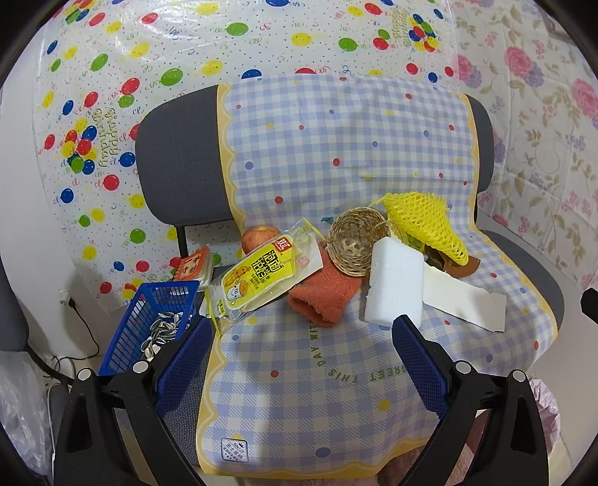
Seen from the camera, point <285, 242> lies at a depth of 33.5 centimeters.
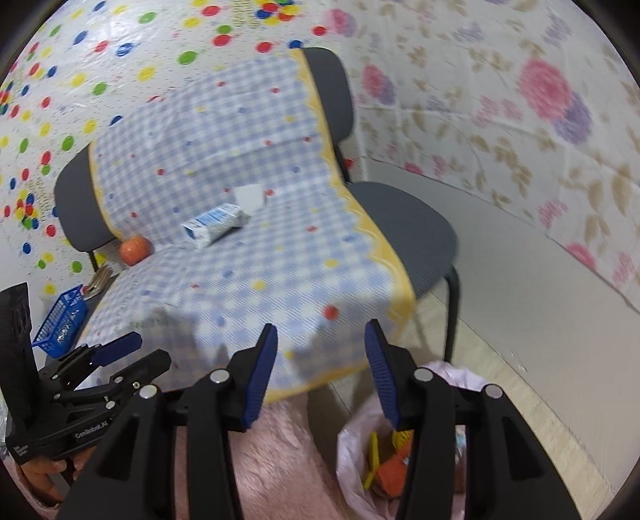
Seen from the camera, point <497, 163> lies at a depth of 36.4 centimeters.
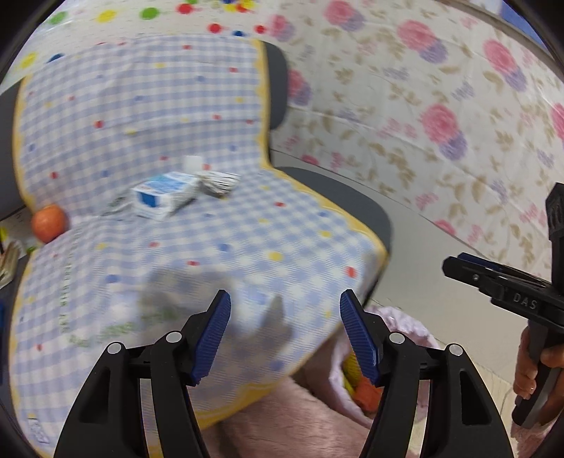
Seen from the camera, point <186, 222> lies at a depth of 28.5 centimeters.
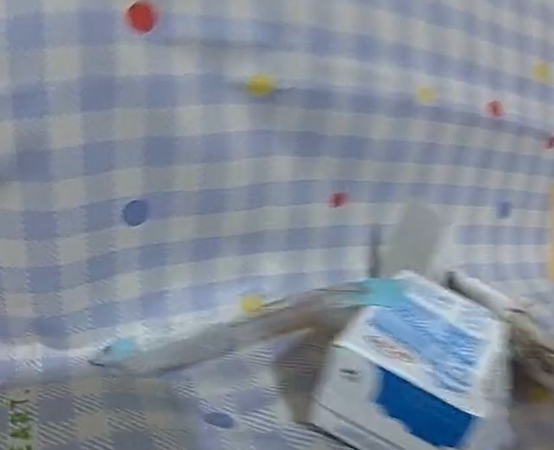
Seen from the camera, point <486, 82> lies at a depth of 33.6 centimeters.
